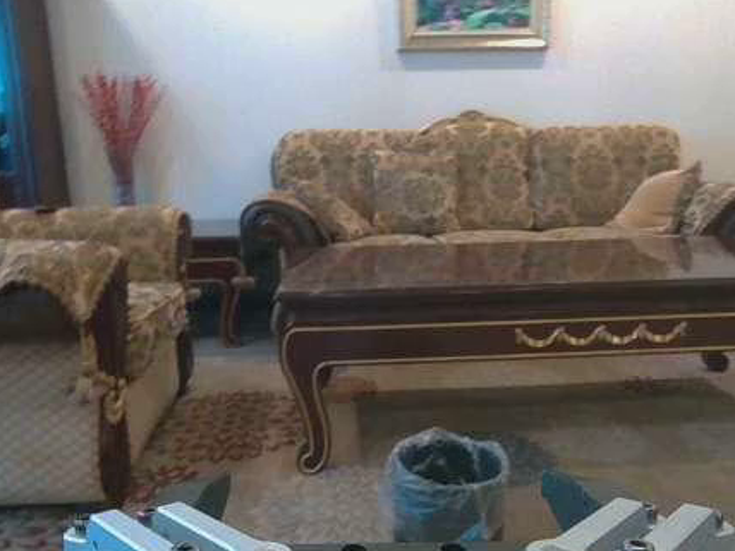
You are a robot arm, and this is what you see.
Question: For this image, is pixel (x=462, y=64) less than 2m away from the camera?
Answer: No.

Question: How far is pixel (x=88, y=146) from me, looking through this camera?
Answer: 3.67m.

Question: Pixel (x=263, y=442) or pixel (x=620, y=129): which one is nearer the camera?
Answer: Pixel (x=263, y=442).

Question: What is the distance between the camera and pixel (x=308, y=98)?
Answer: 3.70m.

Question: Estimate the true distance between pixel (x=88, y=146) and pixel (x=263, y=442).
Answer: 2.35m.

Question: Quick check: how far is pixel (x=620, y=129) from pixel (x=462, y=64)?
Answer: 0.89m.

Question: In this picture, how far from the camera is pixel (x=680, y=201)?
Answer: 3.14m.

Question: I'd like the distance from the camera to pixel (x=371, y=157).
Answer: 3.42m.

